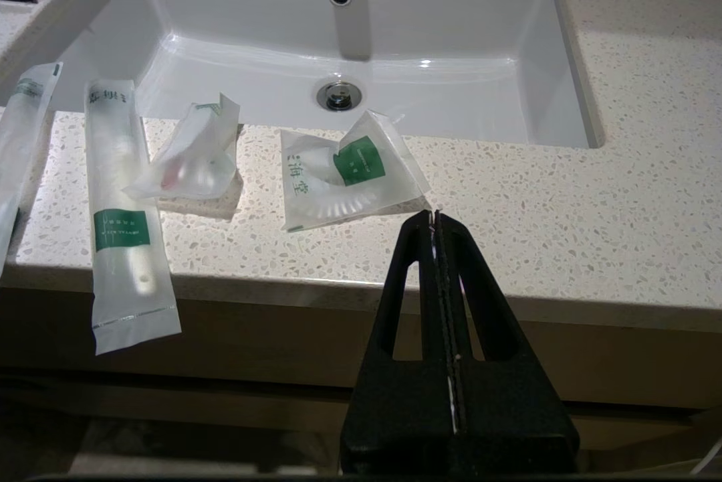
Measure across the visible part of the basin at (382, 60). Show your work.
True span: about 50.2 cm
Opposite edges: (24, 35), (586, 75)
Span in the image = sqrt((586 - 24)^2 + (75 - 35)^2) = 563 px
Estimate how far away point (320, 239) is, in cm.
27.5
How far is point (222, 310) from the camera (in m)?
0.31
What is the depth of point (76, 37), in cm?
43.2
